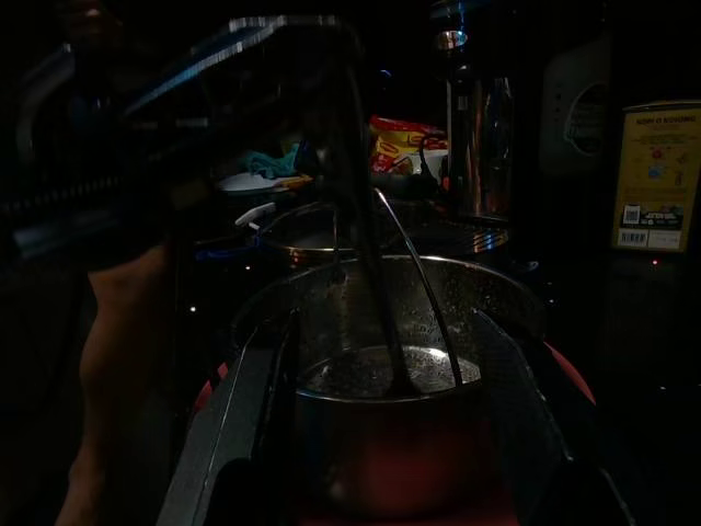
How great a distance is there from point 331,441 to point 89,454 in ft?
2.537

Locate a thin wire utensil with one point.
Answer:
[431, 296]

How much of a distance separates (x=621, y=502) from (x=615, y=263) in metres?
0.428

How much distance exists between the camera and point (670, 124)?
40.2 cm

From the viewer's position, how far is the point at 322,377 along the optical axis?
0.257 meters

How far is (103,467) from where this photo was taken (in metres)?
0.752

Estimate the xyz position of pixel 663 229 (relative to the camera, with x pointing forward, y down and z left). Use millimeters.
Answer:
(427, -22, -303)

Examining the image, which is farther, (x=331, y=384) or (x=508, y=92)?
(x=508, y=92)

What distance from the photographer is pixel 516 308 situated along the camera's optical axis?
218 millimetres

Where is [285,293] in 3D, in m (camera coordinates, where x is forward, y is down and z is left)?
(0.256, 0.023, 0.037)

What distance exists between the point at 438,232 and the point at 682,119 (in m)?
0.241

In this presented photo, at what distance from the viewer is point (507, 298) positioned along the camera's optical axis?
0.746 ft

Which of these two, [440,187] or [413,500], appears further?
[440,187]

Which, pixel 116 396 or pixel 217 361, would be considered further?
pixel 116 396

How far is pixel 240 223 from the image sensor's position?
678 millimetres

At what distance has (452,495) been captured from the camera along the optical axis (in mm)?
176

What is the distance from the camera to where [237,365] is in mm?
81
